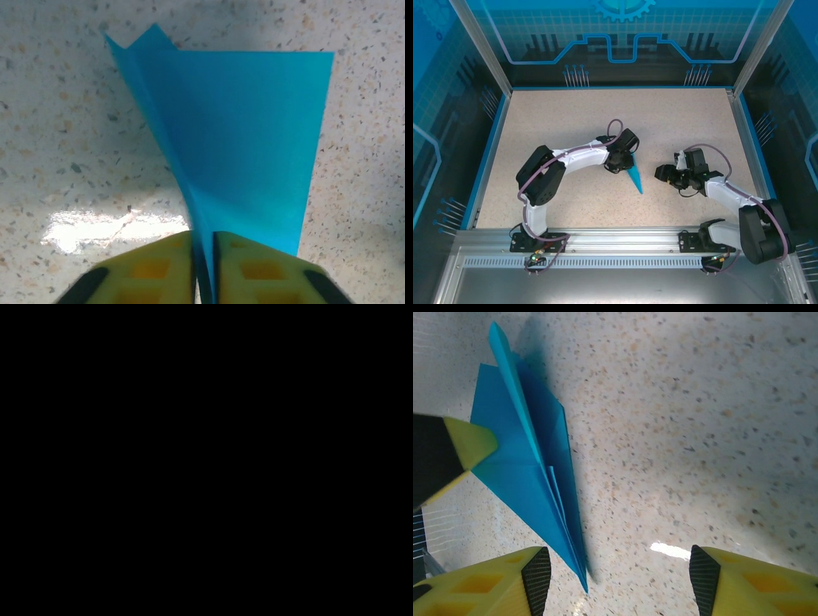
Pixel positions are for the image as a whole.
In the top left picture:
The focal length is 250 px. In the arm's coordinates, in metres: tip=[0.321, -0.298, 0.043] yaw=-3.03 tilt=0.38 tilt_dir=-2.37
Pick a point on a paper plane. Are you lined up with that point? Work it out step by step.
Paper plane: pixel (253, 140)
Spot straight below the gripper: (187, 207)
Gap right in the picture ≈ 0.033 m
Gap up in the picture ≈ 0.032 m
Picture right, in the arm's axes = (cos(yaw), sin(yaw)) = (cos(-3.03), sin(-3.03)) = (-0.994, -0.111)
Picture up, in the arm's axes = (-sin(yaw), cos(yaw)) = (0.111, -0.994)
Move = gap right · picture right + gap up · picture up = 0.033 · (-0.994, -0.111) + 0.032 · (0.111, -0.994) = (-0.029, -0.035) m
Target = tip + move = (0.321, -0.298) + (-0.029, -0.035) = (0.292, -0.333) m
Length of the move = √((-0.029)² + (-0.035)²) = 0.045 m
Lined up (within 0.02 m)? 0.045 ≥ 0.02, so no
